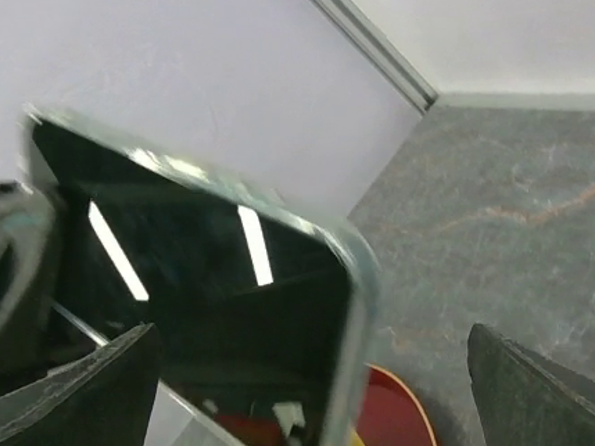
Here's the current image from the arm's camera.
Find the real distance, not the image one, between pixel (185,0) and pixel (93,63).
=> about 5.2 inches
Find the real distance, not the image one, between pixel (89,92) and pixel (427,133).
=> about 16.3 inches
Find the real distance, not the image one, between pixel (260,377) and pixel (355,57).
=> about 26.2 inches
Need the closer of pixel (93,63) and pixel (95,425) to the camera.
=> pixel (95,425)
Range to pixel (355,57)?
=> about 29.5 inches
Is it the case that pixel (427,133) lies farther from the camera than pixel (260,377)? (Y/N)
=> Y
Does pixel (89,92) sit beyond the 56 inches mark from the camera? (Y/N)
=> N
